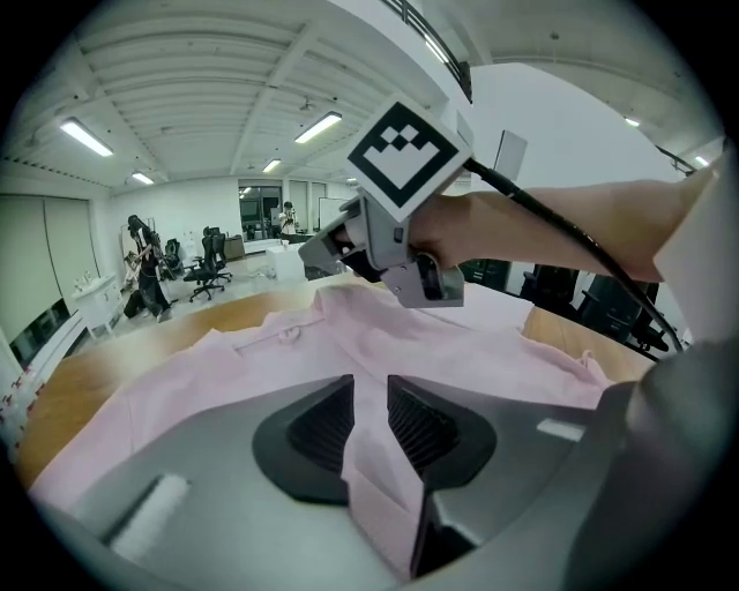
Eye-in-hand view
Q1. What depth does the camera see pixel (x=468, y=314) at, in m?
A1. 0.28 m

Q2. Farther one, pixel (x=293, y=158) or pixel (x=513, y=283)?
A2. pixel (x=293, y=158)

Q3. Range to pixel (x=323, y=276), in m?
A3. 1.22 m

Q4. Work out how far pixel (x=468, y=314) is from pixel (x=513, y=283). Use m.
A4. 2.68 m

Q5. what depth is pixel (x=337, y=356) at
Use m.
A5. 0.20 m

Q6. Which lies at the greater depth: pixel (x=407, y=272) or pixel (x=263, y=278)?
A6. pixel (x=263, y=278)

